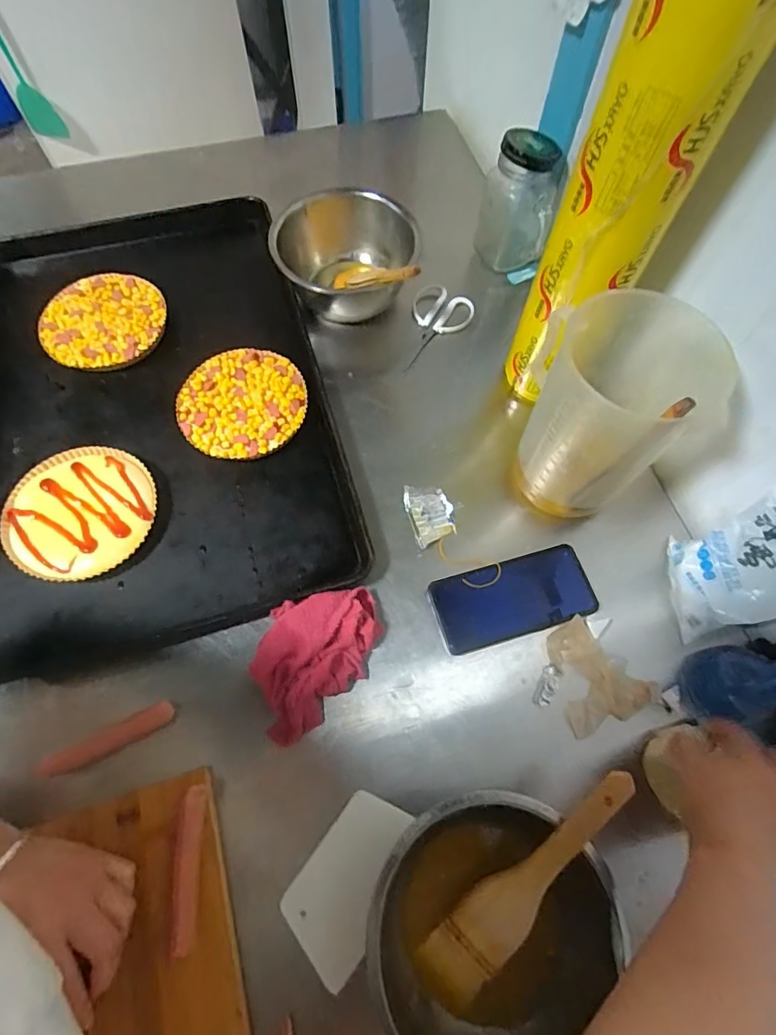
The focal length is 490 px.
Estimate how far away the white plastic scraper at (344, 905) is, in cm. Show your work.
Edges: (407, 813), (322, 984)
Physical size across the line of sight ~ 15.7 cm
Size in the image = sqrt((407 - 322)**2 + (984 - 813)**2) = 191 px
Distance from the camera = focal length * physical size / size in the image = 490 * 15.7 / 191 = 40.3 cm
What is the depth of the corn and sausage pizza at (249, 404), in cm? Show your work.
Edges: (174, 404), (308, 404)
Physical size across the line of sight ~ 15.2 cm
Size in the image = 308 - 174 = 134 px
Distance from the camera = focal length * physical size / size in the image = 490 * 15.2 / 134 = 55.6 cm
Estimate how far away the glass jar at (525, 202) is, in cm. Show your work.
Edges: (538, 131), (499, 274)
Physical size across the line of sight ~ 18.9 cm
Size in the image = sqrt((538 - 499)**2 + (274 - 131)**2) = 148 px
Distance from the camera = focal length * physical size / size in the image = 490 * 18.9 / 148 = 62.6 cm
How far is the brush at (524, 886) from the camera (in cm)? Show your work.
Edges: (626, 772), (431, 991)
Physical size across the line of sight ~ 21.9 cm
Size in the image = sqrt((626 - 431)**2 + (991 - 772)**2) = 293 px
Distance from the camera = focal length * physical size / size in the image = 490 * 21.9 / 293 = 36.6 cm
